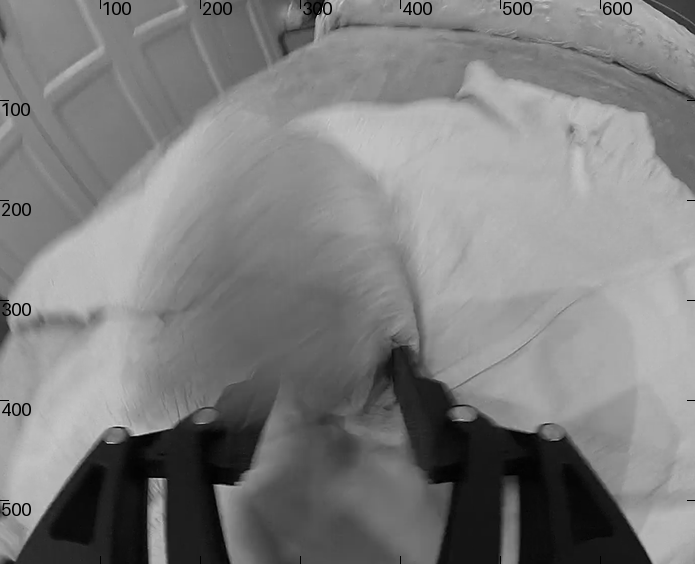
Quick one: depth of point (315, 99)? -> approximately 15.7 inches
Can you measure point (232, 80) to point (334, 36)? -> approximately 27.7 inches
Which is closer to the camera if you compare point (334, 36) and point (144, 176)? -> point (144, 176)
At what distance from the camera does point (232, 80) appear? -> approximately 46.2 inches
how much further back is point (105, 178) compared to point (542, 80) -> approximately 17.9 inches
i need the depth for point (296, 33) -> approximately 49.9 inches
